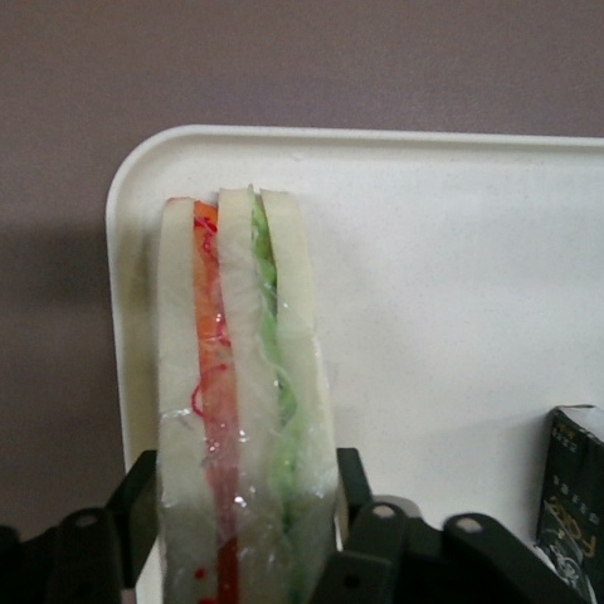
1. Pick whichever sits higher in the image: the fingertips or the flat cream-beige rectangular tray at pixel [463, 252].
The flat cream-beige rectangular tray at pixel [463, 252].
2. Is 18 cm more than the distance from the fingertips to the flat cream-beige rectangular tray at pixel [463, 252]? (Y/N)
Y.
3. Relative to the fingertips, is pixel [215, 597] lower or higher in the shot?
Lower.
